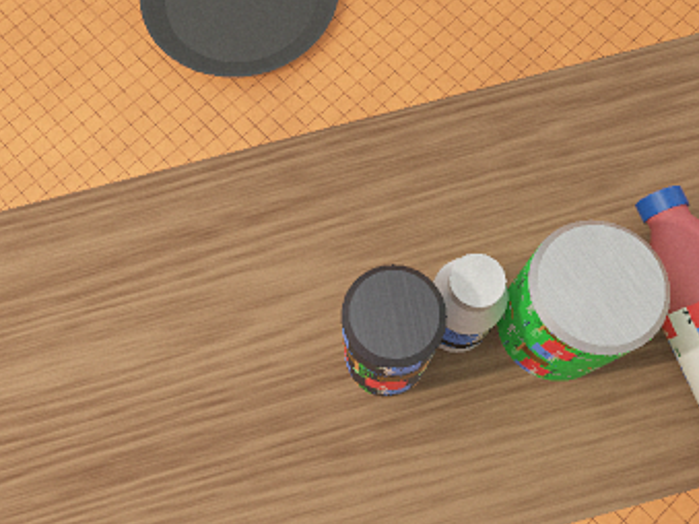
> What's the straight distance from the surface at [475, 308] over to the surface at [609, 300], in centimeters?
About 7 cm.
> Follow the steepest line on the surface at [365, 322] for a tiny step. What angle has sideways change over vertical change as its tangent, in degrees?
About 90°.
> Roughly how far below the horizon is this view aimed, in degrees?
About 74°.
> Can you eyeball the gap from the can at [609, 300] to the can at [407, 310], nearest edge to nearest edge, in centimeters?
About 5 cm.
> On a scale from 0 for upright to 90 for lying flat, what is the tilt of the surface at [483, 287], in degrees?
About 90°.
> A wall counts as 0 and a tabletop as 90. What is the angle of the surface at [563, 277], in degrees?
About 90°.
